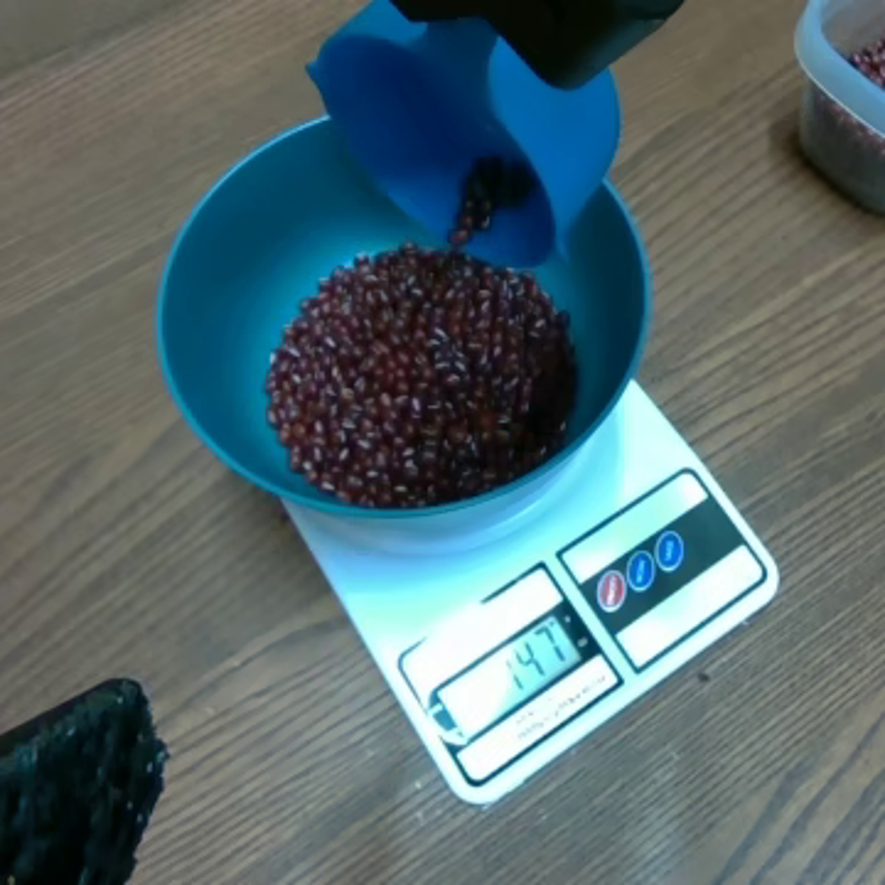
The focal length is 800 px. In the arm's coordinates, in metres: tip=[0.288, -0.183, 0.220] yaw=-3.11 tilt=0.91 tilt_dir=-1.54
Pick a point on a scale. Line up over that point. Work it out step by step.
Scale: at (532, 615)
Where the gripper would land: (537, 798)
Gap right in the image ≈ -0.003 m
Gap up in the image ≈ 0.064 m
Image right, in the arm's axes = (cos(yaw), sin(yaw)) = (cos(-3.11), sin(-3.11)) = (-1.000, -0.032)
Image up, in the arm's axes = (-sin(yaw), cos(yaw)) = (0.032, -1.000)
Move = gap right · image right + gap up · image up = -0.003 · (-1.000, -0.032) + 0.064 · (0.032, -1.000) = (0.005, -0.064) m
New position = tip + move = (0.288, -0.183) + (0.005, -0.064) = (0.293, -0.247) m
Distance to move = √(0.005² + (-0.064)²) = 0.064 m
Lined up to begin with (within 0.02 m)? 0.064 ≥ 0.02, so no
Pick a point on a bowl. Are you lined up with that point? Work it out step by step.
Bowl: at (296, 212)
Where the gripper would land: (537, 798)
Gap right in the image ≈ -0.099 m
Gap up in the image ≈ 0.209 m
Image right, in the arm's axes = (cos(yaw), sin(yaw)) = (cos(-3.11), sin(-3.11)) = (-1.000, -0.032)
Image up, in the arm's axes = (-sin(yaw), cos(yaw)) = (0.032, -1.000)
Move = gap right · image right + gap up · image up = -0.099 · (-1.000, -0.032) + 0.209 · (0.032, -1.000) = (0.106, -0.206) m
New position = tip + move = (0.288, -0.183) + (0.106, -0.206) = (0.394, -0.389) m
Distance to move = √(0.106² + (-0.206)²) = 0.232 m
Lined up (within 0.02 m)? 0.232 ≥ 0.02, so no
